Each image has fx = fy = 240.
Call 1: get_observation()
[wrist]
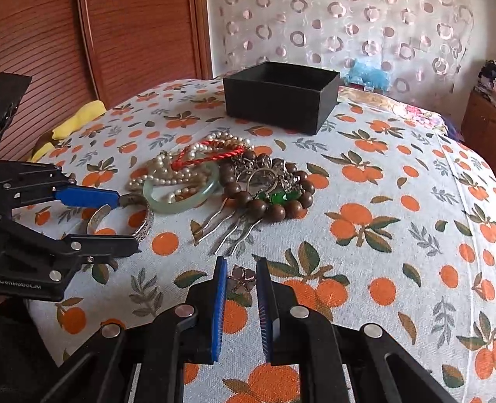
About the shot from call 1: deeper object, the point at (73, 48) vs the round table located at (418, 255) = The point at (73, 48).
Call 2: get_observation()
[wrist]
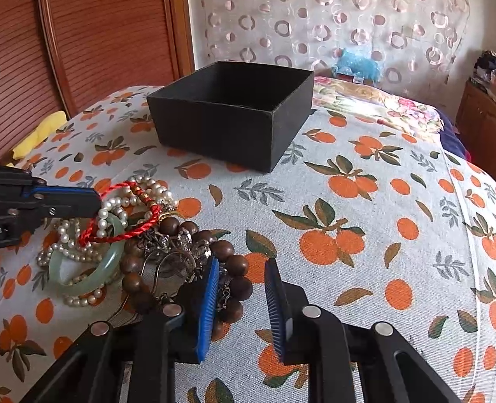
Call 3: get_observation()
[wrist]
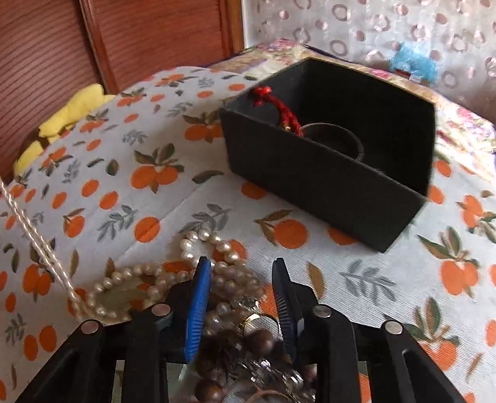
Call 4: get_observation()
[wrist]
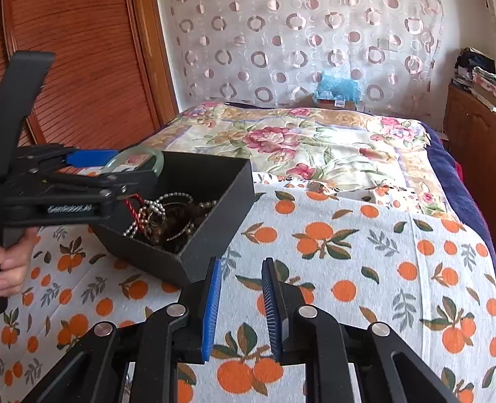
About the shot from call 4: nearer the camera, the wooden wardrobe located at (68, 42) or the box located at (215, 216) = The box.
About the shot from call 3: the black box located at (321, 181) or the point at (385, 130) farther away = The point at (385, 130).
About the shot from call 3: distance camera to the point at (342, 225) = 5.5 in.
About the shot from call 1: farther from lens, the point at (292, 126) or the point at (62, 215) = The point at (292, 126).
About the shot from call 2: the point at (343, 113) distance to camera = 10.8 in.
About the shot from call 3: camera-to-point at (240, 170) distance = 6.8 in.
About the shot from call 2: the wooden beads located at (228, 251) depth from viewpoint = 5.3 in.
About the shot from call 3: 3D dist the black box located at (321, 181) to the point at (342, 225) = 1.3 in.
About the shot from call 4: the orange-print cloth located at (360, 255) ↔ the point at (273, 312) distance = 6.0 in.
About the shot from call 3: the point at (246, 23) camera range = 70.4 in.
